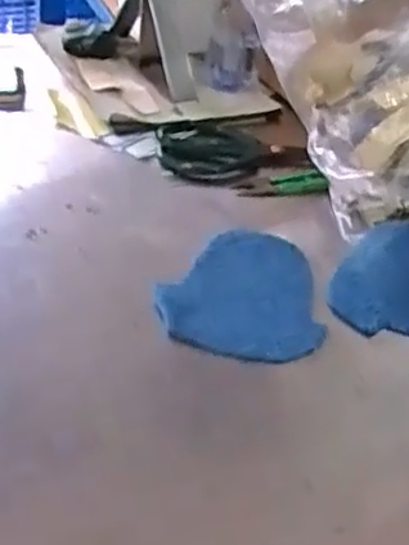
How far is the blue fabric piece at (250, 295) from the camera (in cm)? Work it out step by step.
Edge pixels: (154, 295), (313, 295)
True size ≈ 12.2 cm
Apparent size = 313 − 154 = 159 px
Focal length ≈ 840 px
Depth = focal length × true size / apparent size = 840 × 12.2 / 159 = 64.5 cm
